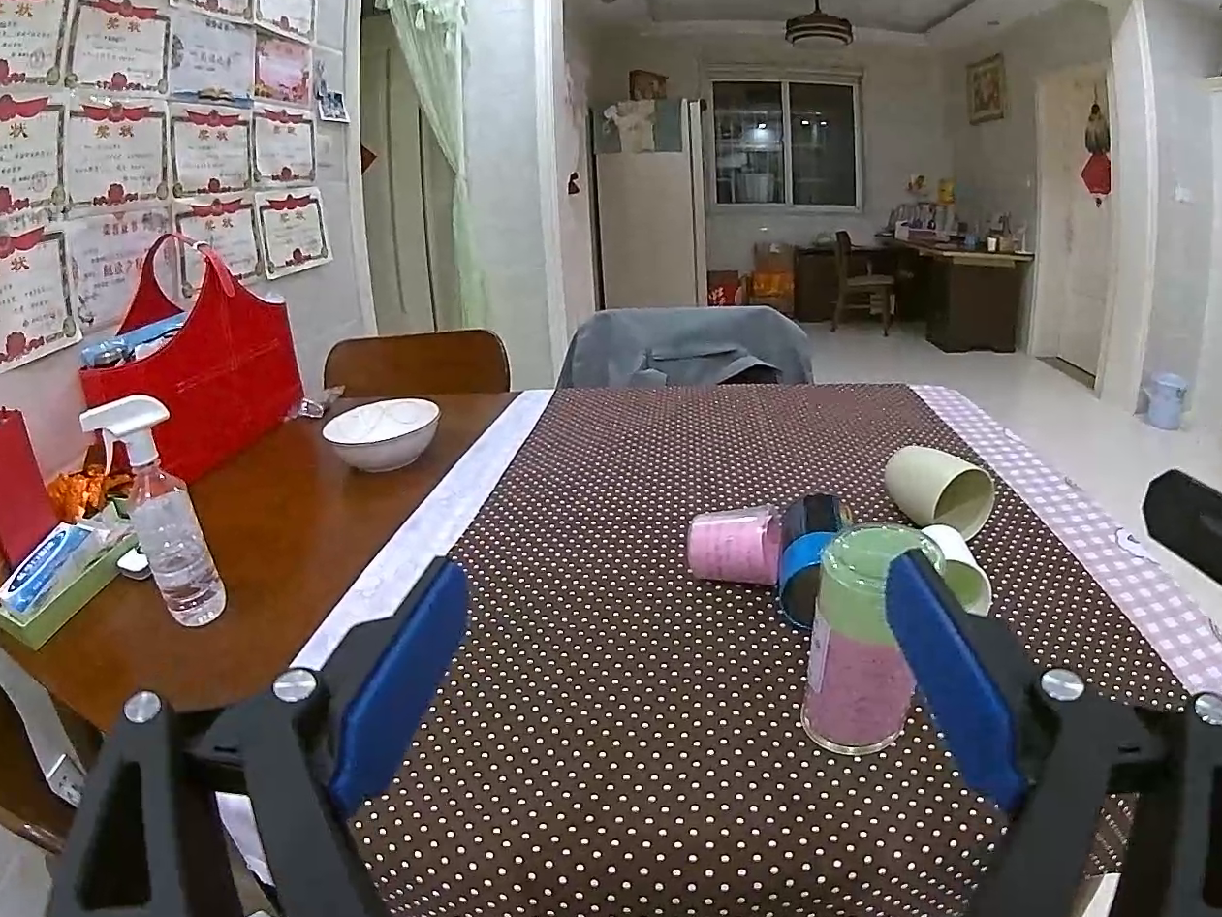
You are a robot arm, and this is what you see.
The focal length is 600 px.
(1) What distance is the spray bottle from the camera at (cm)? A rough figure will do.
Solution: 38
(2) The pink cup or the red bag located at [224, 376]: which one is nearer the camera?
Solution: pink cup
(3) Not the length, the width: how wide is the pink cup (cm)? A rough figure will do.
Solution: 7
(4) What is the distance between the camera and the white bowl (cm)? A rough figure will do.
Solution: 75
